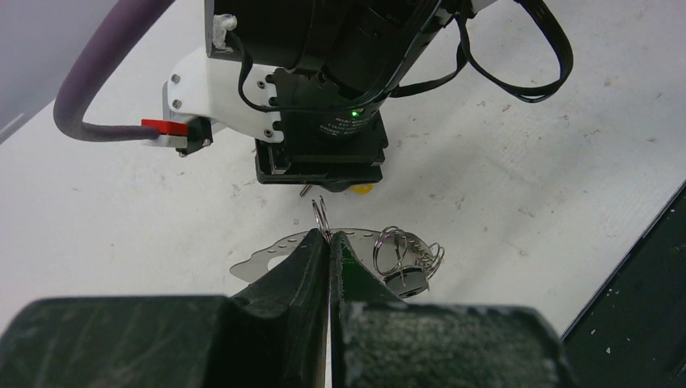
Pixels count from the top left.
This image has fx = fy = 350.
(1) How far is the point at (201, 277) from me, looking through this camera? Round it.
Solution: 36 centimeters
(2) How far is the point at (35, 82) from me, looking through this camera? Round it.
Solution: 56 centimeters
(3) How far is the point at (482, 284) from me, looking through this camera? Round it.
Solution: 30 centimeters
(4) How far is the point at (274, 120) from me, looking through this camera? Round it.
Solution: 24 centimeters
(5) How far is the point at (613, 293) from me, looking through this camera? Round it.
Solution: 27 centimeters
(6) How far is the point at (231, 263) from me, looking through this camera? Round it.
Solution: 36 centimeters
